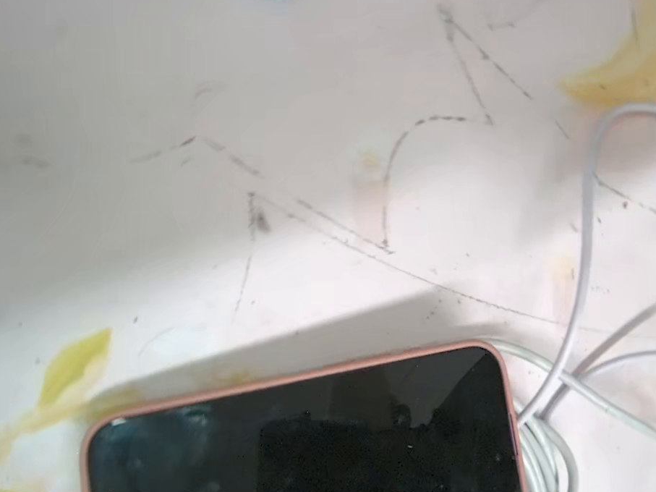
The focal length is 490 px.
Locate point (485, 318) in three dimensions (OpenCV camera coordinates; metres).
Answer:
(0.071, 0.031, 0.209)

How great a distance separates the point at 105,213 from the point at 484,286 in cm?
14.6

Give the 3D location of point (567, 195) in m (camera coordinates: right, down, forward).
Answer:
(0.113, -0.023, 0.214)

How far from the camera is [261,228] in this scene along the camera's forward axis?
0.203 metres

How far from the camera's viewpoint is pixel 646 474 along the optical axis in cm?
21.3

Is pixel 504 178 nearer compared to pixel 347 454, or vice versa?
pixel 347 454

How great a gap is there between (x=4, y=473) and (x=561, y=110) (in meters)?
0.253

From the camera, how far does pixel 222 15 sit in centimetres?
20.5

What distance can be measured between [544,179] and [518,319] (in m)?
0.063

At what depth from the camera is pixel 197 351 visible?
200 millimetres

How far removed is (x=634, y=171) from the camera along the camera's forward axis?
218mm

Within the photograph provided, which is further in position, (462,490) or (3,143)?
(3,143)

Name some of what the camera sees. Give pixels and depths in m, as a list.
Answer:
- phone (304,465): 0.178 m

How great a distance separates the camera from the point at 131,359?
0.199m

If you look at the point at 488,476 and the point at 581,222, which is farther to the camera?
the point at 581,222

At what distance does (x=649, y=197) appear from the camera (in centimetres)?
21.8

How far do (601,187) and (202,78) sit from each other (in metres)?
0.178

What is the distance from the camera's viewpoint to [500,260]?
21.0cm
